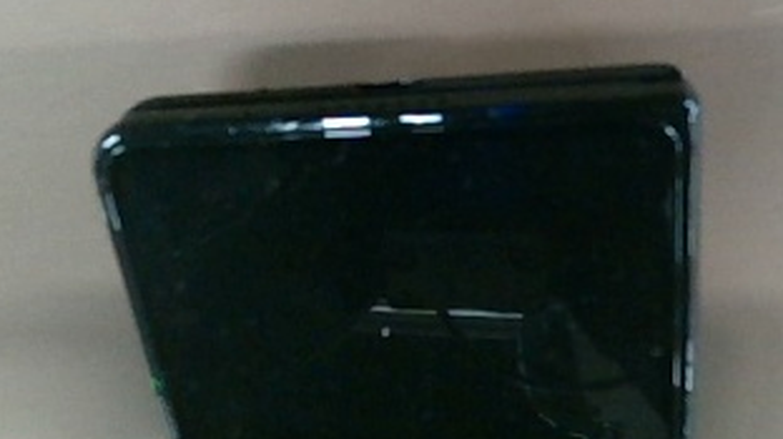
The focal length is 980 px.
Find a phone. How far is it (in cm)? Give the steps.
Position in the image: (407, 292)
Edge pixels: (166, 407), (688, 407)
Size in pixels = 688 − 166 = 522 px
True size ≈ 7.0 cm
Depth = focal length × true size / size in pixels = 980 × 7.0 / 522 = 13.1 cm
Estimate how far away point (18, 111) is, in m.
0.151
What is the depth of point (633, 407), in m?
0.127
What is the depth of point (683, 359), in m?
0.125
